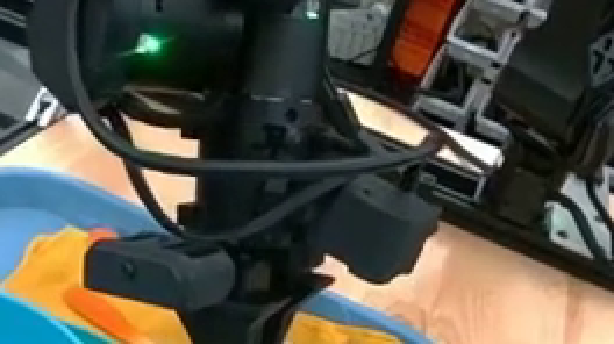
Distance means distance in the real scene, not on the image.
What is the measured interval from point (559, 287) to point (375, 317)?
20.0 cm

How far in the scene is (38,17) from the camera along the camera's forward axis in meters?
0.30

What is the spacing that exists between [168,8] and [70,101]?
0.05 metres

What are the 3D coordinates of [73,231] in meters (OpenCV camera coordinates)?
(-0.150, 0.038, 0.469)

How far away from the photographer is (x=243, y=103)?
0.33m

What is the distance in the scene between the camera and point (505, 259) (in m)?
0.60

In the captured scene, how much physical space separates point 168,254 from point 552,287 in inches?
15.10

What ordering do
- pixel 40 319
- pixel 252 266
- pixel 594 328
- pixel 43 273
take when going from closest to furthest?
pixel 40 319
pixel 252 266
pixel 43 273
pixel 594 328

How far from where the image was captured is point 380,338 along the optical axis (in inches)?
17.49

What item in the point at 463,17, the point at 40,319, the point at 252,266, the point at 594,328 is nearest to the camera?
the point at 40,319

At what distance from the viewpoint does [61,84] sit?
0.29m

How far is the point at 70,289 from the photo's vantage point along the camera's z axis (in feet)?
1.38

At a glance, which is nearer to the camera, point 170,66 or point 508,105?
point 170,66

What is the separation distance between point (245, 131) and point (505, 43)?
190.0 centimetres

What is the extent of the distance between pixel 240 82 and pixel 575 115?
1.043ft

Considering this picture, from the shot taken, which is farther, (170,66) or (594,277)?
(594,277)

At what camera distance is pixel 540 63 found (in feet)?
1.86

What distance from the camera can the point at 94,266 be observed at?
0.30m

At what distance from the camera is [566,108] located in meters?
0.56

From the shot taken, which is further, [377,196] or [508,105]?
[508,105]

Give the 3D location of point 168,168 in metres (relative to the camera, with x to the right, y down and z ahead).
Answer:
(-0.054, -0.001, 0.291)

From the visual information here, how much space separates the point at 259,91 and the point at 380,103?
47.7cm

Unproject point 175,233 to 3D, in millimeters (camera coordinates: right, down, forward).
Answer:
(-57, 27, 320)
